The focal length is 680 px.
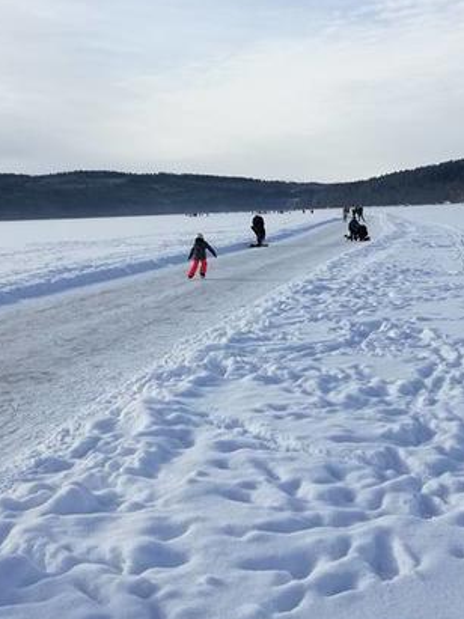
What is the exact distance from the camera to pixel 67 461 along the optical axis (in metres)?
5.44

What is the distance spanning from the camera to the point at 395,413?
6.44 meters

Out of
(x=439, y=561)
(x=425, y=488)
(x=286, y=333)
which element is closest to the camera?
(x=439, y=561)

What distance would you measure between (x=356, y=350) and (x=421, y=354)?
0.88 metres

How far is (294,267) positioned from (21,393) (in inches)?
551

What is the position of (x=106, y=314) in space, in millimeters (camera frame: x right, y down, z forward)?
(-2257, 73, 12462)

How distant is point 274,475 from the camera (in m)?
5.15

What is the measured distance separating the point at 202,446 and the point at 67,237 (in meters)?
44.1

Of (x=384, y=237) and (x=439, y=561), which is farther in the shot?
(x=384, y=237)

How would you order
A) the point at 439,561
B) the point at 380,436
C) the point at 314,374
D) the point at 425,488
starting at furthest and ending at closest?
1. the point at 314,374
2. the point at 380,436
3. the point at 425,488
4. the point at 439,561

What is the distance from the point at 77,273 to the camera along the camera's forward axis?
18892 millimetres

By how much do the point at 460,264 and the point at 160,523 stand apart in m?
17.6

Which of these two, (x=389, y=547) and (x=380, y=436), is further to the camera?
(x=380, y=436)

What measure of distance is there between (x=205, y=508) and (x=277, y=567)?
2.76 feet

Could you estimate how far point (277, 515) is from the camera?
4.42 m

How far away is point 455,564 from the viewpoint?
12.5ft

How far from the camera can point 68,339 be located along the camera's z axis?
1020 centimetres

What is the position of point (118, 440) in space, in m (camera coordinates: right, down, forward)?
(-0.95, 1.10, 5.86)

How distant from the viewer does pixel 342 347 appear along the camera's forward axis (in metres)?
9.33

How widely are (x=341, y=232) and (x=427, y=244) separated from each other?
13846 mm

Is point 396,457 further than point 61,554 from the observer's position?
Yes

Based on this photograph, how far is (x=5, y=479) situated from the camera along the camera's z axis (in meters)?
5.10

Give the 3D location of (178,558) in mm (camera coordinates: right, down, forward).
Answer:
(-300, 1427, 4015)
